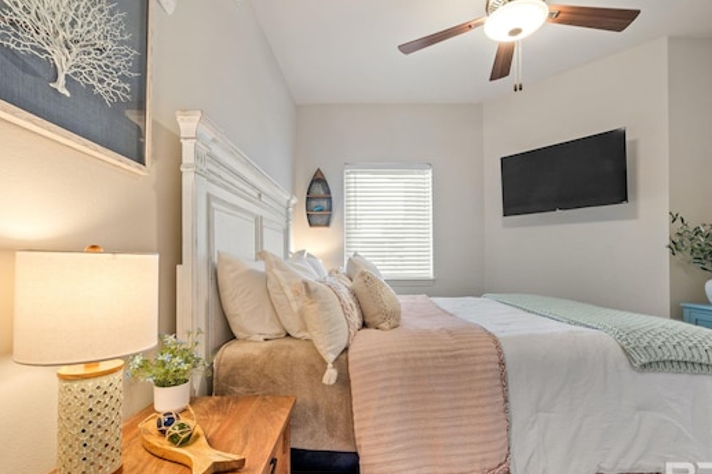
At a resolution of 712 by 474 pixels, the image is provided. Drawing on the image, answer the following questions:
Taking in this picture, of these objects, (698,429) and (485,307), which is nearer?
(698,429)

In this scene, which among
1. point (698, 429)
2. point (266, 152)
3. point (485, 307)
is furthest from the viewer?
point (266, 152)

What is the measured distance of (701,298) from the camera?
2648 mm

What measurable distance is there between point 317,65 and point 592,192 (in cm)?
270

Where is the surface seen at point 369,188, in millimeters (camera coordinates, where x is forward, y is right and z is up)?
(3851, 161, 532)

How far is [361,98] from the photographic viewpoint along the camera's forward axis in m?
3.75

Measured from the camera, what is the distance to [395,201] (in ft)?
12.6

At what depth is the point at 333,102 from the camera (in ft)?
12.6

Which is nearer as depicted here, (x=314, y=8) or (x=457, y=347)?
(x=457, y=347)

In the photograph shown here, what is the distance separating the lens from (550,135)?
11.3ft

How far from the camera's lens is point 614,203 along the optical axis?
2.91 metres

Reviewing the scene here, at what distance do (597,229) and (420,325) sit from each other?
2.46 metres

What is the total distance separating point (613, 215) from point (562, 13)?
6.16 feet

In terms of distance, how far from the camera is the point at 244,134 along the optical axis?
2.22 m

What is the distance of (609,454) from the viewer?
122 cm

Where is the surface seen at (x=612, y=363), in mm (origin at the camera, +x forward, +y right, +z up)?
(1274, 999, -494)

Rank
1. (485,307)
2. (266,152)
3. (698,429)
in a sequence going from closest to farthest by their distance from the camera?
(698,429) < (485,307) < (266,152)

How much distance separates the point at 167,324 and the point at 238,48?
171 cm

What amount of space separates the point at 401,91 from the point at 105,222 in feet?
10.5

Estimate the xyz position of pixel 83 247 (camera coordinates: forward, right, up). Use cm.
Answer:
(91, -72, -3)

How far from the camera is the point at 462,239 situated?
12.6 feet

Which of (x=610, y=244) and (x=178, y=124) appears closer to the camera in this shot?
(x=178, y=124)

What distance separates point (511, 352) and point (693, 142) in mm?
2814
